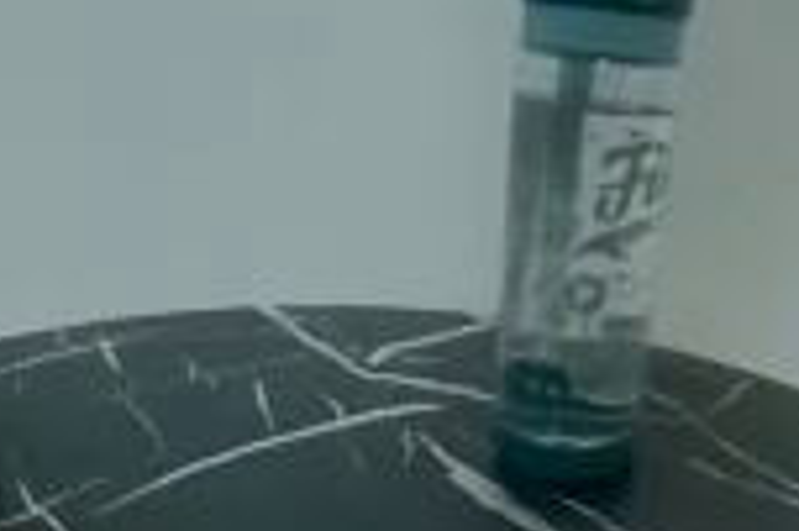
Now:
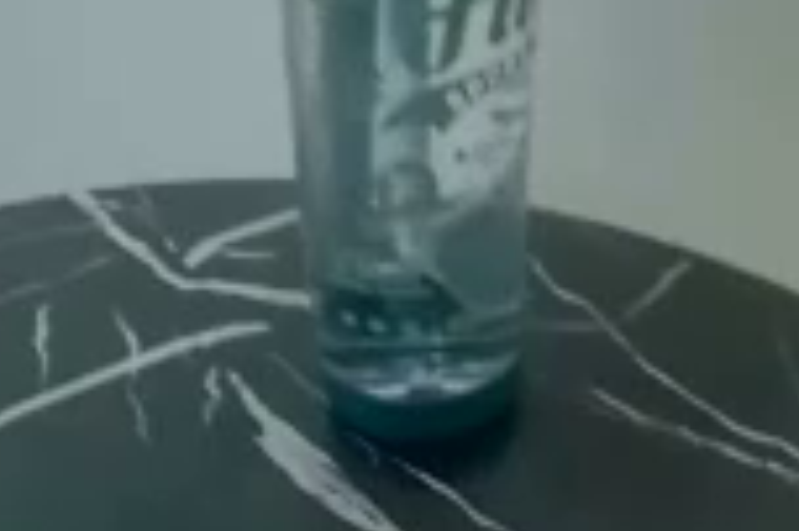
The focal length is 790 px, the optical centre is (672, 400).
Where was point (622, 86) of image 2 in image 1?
[698, 249]
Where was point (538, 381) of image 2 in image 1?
[646, 450]
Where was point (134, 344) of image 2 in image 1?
[339, 410]
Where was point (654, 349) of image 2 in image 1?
[730, 434]
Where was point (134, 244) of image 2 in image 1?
[322, 346]
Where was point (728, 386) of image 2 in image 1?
[787, 459]
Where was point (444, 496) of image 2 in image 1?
[587, 515]
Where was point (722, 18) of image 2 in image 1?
[776, 197]
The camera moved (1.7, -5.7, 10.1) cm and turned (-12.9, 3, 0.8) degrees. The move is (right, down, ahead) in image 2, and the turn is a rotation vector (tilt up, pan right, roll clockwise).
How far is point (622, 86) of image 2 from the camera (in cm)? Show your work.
Same point in image 1: (698, 249)
Lens distortion: too large to triangulate
Estimated depth ≈ 44.3 cm
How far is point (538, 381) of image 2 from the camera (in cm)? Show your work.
Same point in image 1: (646, 450)
Lens distortion: small
Without the rotation = (646, 450) rotated by (12.9, -3, -0.8) degrees = (603, 271)
Disparity in y = 271 − 381 = -110 px
Pixels from centre = 271 − 400 = -129 px
Depth = (focal length × move down − pixels from centre × move ahead) / disparity = (790 × (-5.7) − (-129) × 10.1) / (-110) = (-4503 − (-1302.9)) / (-110) = -3200.1 / (-110) = 29.1 cm
